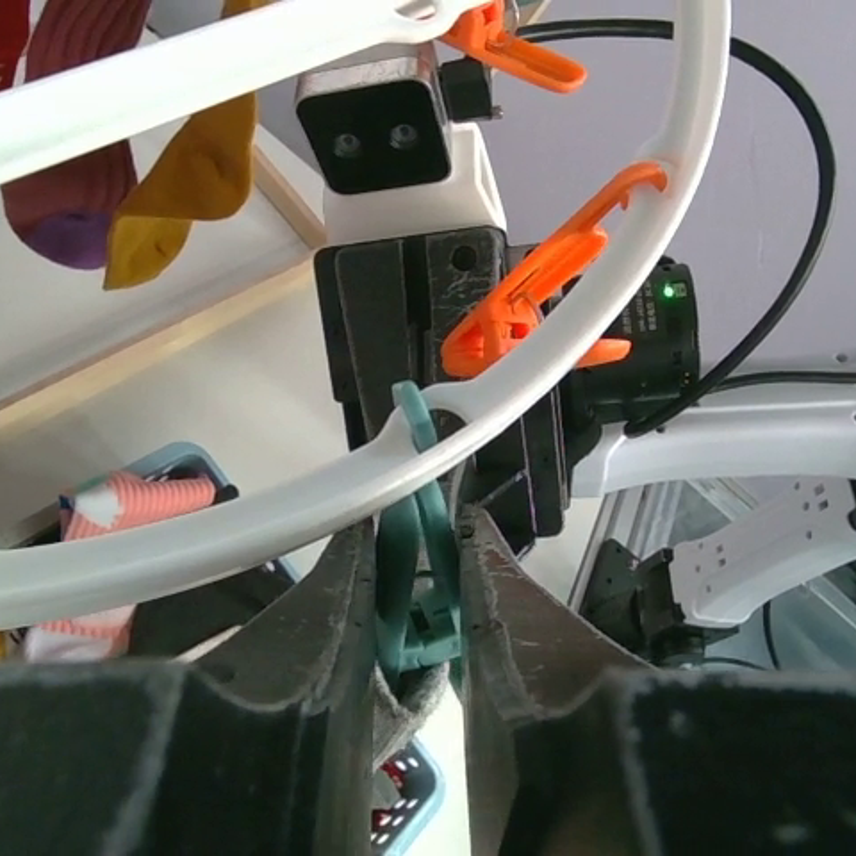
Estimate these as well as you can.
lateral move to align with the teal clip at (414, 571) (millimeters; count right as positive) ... -1
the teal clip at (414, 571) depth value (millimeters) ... 127
